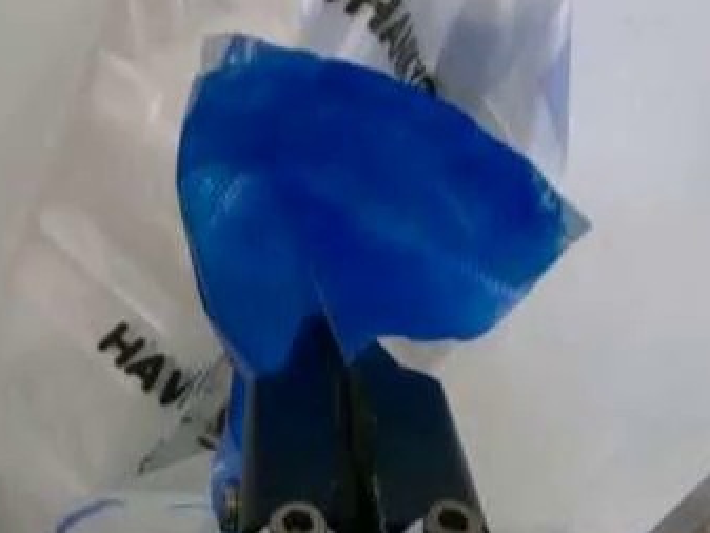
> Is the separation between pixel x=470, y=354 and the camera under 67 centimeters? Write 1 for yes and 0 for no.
1
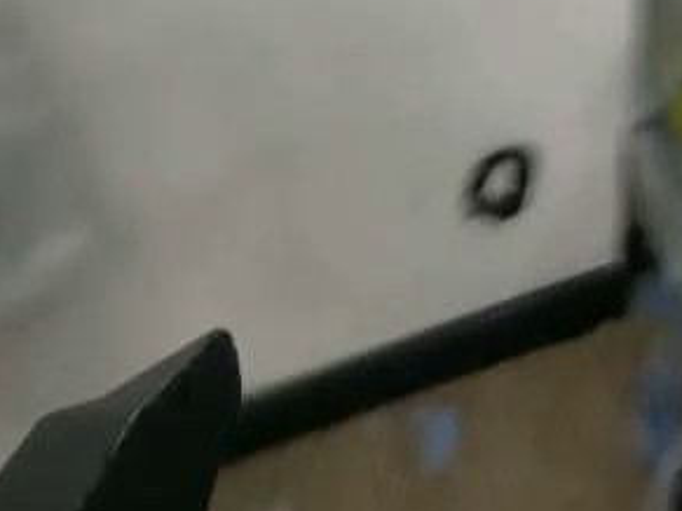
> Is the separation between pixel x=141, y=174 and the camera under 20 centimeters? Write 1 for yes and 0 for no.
0
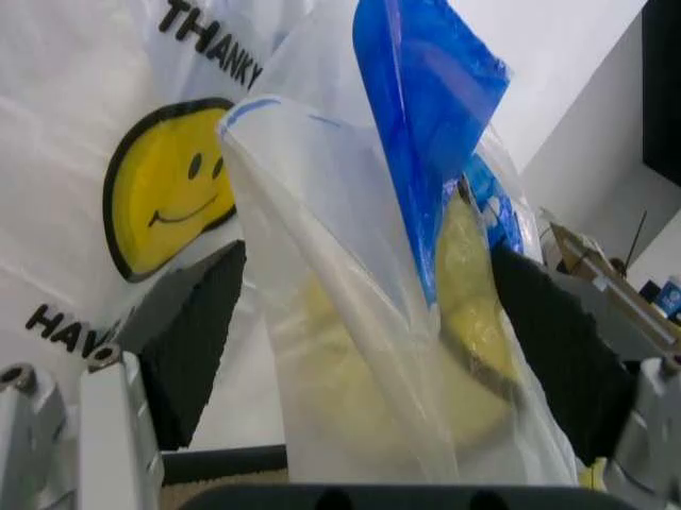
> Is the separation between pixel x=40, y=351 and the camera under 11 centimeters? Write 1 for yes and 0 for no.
0
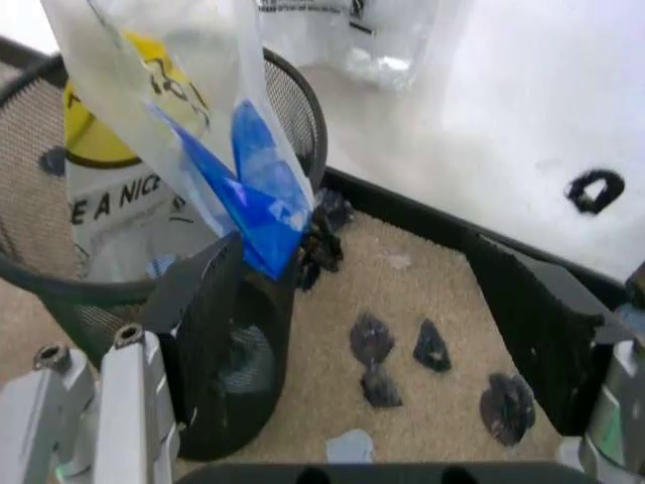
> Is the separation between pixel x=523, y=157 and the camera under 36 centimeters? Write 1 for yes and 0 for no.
0
